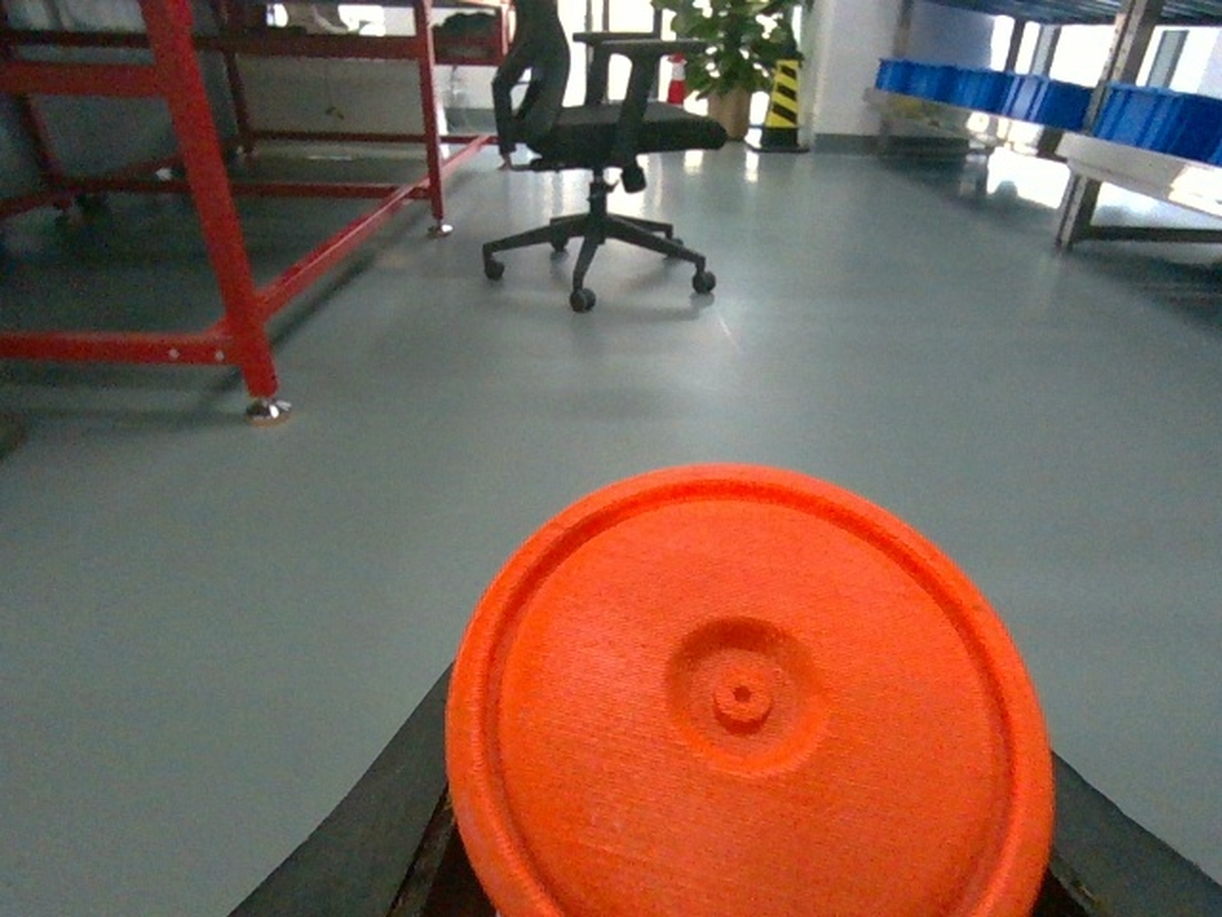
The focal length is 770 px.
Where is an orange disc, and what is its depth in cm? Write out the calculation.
Location: (739, 702)
Edge pixels: (451, 691), (1033, 691)
Apparent size = 1033 - 451 = 582 px
Actual size ≈ 5.0 cm
Depth = focal length * actual size / apparent size = 770 * 5.0 / 582 = 6.6 cm
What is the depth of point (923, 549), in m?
0.069
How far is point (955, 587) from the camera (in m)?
0.068
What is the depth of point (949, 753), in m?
0.063
